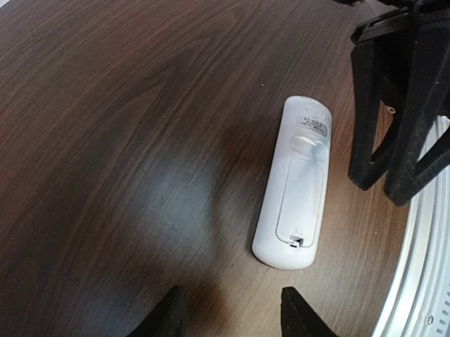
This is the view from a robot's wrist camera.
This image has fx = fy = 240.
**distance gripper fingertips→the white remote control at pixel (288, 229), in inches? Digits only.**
2.6

